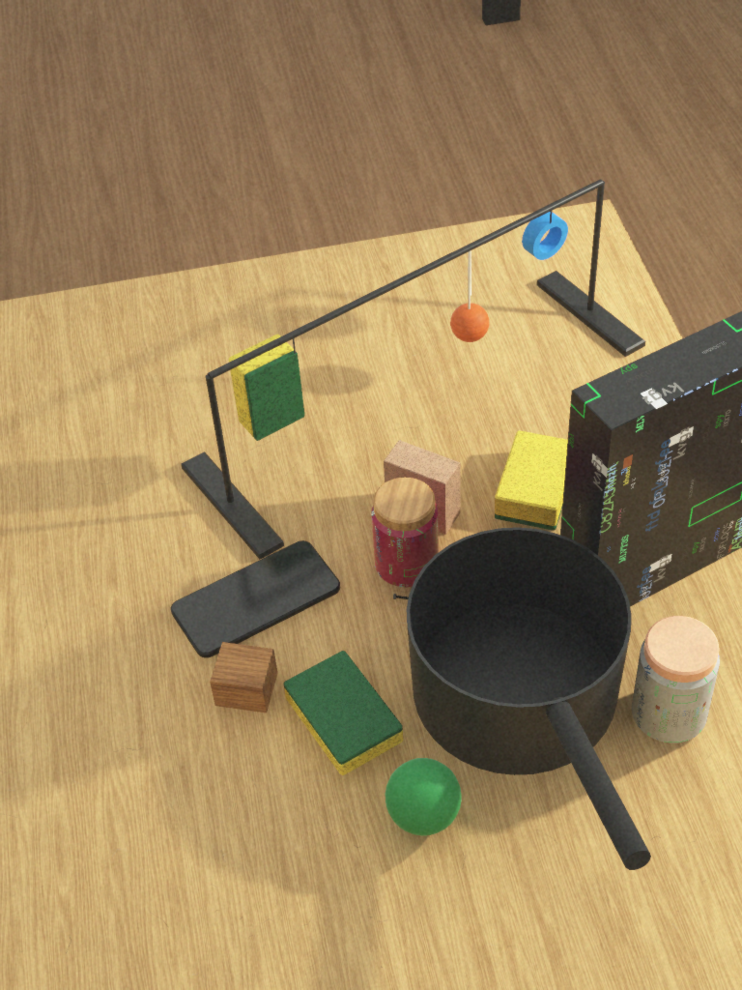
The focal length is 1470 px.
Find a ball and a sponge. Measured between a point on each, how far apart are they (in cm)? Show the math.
Ball: at (423, 797), depth: about 125.5 cm
Sponge: at (343, 713), depth: about 135.9 cm
Offset across the image: about 9.0 cm
Depth offset = 135.9 - 125.5 = 10.4 cm
Total distance = sqrt(offset across the image^2 + depth offset^2) = sqrt(9.0^2 + 10.4^2) = 13.8 cm
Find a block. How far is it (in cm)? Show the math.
Location: (243, 677)
Opposite edges: (239, 709), (248, 646)
Span in pixels = sqrt((248 - 239)^2 + (709 - 646)^2) = 64 px
Physical span: about 6.0 cm
Depth = focal length * physical span / span in pixels = 1470 * 6.0 / 64 = 137.8 cm
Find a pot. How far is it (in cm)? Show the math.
Location: (524, 650)
Opposite edges: (416, 711), (618, 694)
Span in pixels = sqrt((618 - 416)^2 + (711 - 694)^2) = 203 px
Physical span: about 18.5 cm
Depth = focal length * physical span / span in pixels = 1470 * 18.5 / 203 = 134.0 cm
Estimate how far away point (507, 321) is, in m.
1.744
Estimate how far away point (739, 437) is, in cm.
135.3
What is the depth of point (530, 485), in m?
1.522
